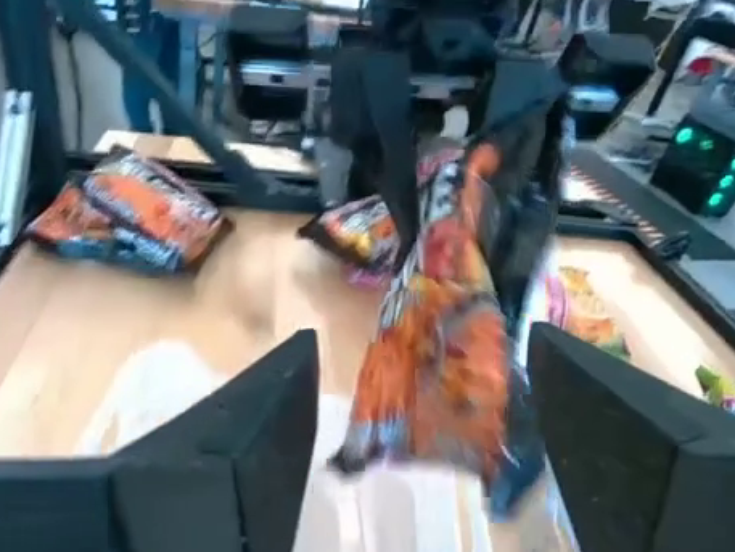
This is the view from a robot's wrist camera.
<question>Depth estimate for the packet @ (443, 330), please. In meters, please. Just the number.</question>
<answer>0.139</answer>
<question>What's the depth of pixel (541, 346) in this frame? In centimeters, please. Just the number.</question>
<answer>9.9</answer>
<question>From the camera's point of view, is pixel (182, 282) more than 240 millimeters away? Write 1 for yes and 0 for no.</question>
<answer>1</answer>
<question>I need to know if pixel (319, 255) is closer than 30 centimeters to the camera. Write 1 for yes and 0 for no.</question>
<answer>0</answer>
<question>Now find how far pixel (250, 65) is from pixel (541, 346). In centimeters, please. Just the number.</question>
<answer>18.0</answer>
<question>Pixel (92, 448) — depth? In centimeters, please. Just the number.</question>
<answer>33.0</answer>
